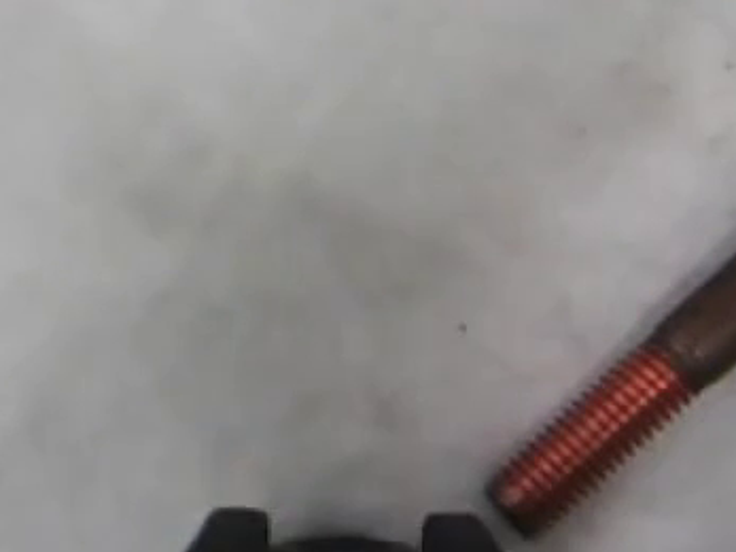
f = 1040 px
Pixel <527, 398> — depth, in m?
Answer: 0.132m
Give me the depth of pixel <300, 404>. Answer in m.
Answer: 0.130m
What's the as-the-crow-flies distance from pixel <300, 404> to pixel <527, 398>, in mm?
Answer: 29mm
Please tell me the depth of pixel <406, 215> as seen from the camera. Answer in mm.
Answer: 132mm
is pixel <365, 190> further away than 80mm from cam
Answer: yes
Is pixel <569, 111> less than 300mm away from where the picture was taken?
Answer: yes
